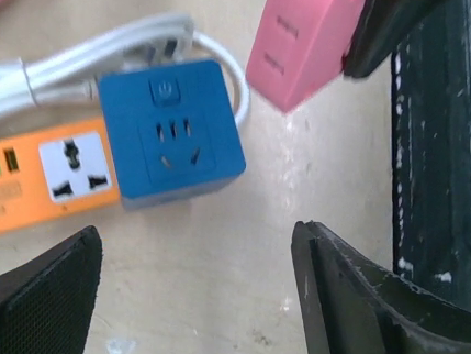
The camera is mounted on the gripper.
(1) Scanning the camera image from right to left, does the orange power strip show up earlier than the gripper?
Solution: No.
(2) A hand sweeping in sideways from the right side of the frame would come level with which one first, the orange power strip or the blue socket block at (179, 158)?
Solution: The blue socket block.
